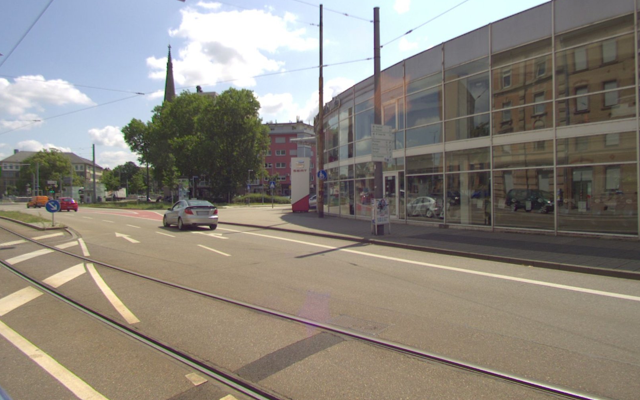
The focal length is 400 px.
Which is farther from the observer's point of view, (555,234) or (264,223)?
(264,223)

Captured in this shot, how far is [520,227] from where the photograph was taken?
13.4 m

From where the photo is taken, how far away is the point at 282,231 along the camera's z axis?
1780cm

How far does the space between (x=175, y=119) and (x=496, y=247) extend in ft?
228

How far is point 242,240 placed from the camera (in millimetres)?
13709

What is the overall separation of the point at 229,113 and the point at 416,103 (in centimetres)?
4843

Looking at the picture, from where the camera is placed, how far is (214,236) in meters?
15.4

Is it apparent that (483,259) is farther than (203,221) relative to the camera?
No

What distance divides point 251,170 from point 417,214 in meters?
50.7

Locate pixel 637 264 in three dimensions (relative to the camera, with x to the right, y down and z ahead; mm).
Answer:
(6108, 1201, 7956)

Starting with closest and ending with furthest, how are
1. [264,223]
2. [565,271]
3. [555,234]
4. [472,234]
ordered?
[565,271]
[555,234]
[472,234]
[264,223]

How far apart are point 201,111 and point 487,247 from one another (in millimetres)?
66263

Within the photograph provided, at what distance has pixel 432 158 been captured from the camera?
57.1 feet

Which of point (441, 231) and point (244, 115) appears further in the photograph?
point (244, 115)

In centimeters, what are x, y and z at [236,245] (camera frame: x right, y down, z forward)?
(-259, 136, 1226)

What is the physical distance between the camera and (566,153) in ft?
43.9

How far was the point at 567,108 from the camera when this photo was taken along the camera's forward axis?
1337 cm

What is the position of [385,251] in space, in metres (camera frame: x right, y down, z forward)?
(1.79, 1.36, 11.00)

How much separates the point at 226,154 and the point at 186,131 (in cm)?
1015

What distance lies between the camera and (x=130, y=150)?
76.6 metres

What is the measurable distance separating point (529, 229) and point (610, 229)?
2121 millimetres

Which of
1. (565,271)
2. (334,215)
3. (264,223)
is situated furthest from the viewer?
(334,215)

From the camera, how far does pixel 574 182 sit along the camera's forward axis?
30.0 metres
